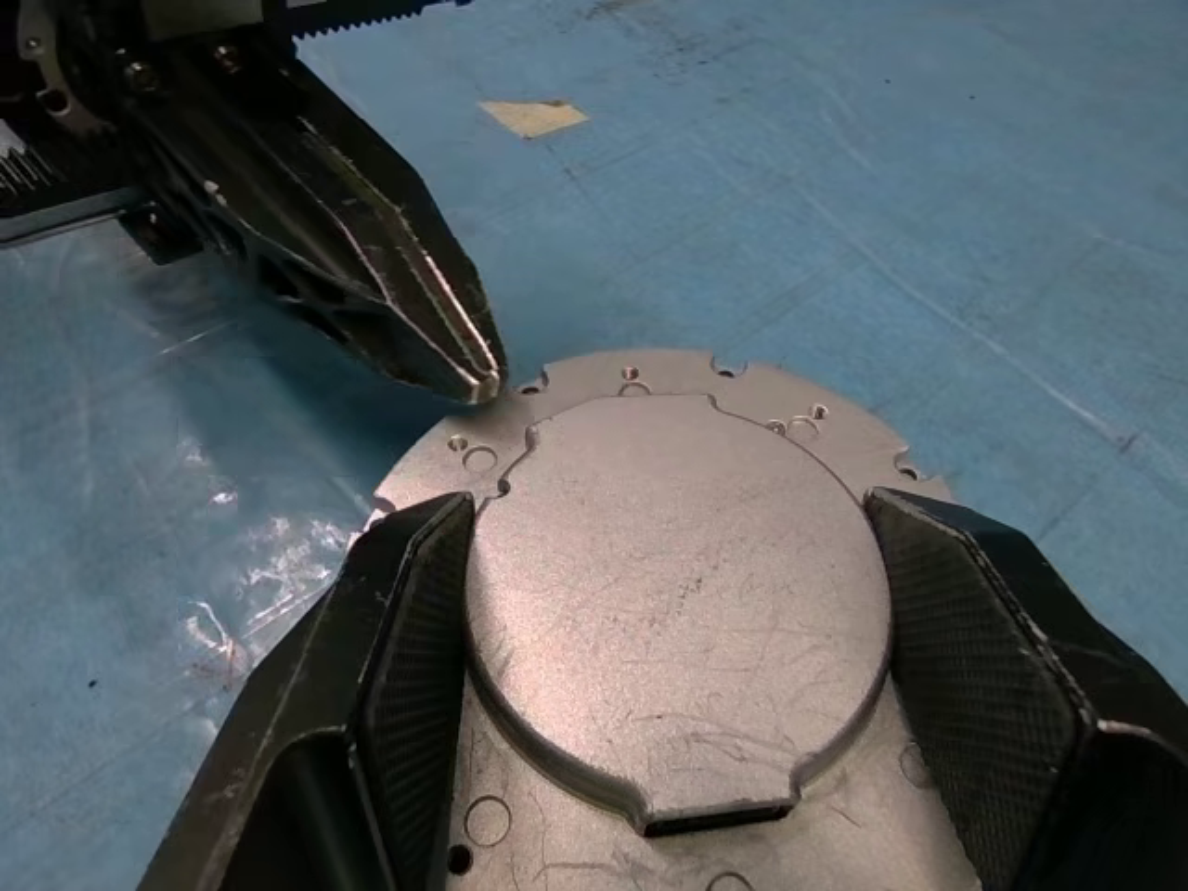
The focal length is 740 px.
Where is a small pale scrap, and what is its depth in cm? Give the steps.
Pixel: (529, 119)
Edge pixels: (496, 119), (587, 119)
Size in the image = 587 - 496 = 91 px
Real size ≈ 2.9 cm
Depth = focal length · real size / size in the image = 740 · 2.9 / 91 = 23.6 cm
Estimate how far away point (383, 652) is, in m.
0.068
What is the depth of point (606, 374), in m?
0.122
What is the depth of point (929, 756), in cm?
8.2
